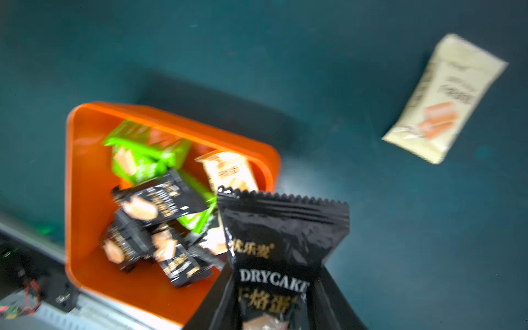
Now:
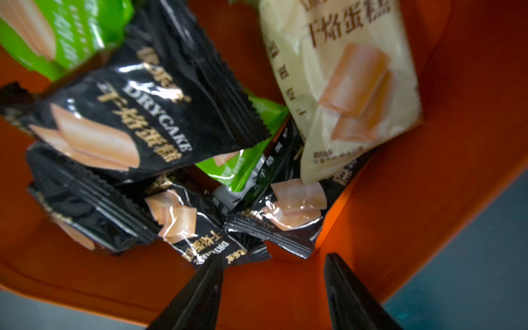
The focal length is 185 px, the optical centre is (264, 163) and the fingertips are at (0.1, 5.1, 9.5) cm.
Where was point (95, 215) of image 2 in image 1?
[130, 240]
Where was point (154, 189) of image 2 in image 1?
[158, 230]
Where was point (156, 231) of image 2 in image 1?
[153, 251]
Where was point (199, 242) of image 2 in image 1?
[175, 261]
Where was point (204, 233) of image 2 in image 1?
[178, 255]
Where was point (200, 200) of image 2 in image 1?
[178, 238]
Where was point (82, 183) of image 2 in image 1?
[131, 225]
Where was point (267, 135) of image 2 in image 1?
[208, 206]
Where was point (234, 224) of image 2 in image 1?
[194, 252]
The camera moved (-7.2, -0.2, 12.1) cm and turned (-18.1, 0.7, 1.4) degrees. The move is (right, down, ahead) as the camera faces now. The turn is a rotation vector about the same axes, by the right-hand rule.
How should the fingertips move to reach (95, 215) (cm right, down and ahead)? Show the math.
In image 1: (130, 240)
Lens distortion: small, but non-square pixels can throw off triangulation
Estimated depth: about 8.7 cm
Right of the camera: about -8.1 cm
Down from the camera: about 2.3 cm
Offset = (right, down, depth) - fingertips = (-8.1, 2.3, 8.7) - (0.1, 5.1, 9.5) = (-8.2, -2.8, -0.8) cm
Between the fingers? no
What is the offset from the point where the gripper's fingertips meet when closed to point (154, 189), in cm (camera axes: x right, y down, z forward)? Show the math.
In image 1: (158, 230)
Lens distortion: small, but non-square pixels can throw off triangulation
Estimated depth: about 9.6 cm
Right of the camera = (x - centre x) * depth / focal length = (154 - 264) * 9.6 / 185 = -5.7 cm
Down from the camera = (y - centre y) * depth / focal length = (189 - 163) * 9.6 / 185 = 1.3 cm
Offset = (right, down, depth) - fingertips = (-5.7, 1.3, 9.6) - (0.1, 5.1, 9.5) = (-5.8, -3.8, 0.1) cm
Between the fingers? no
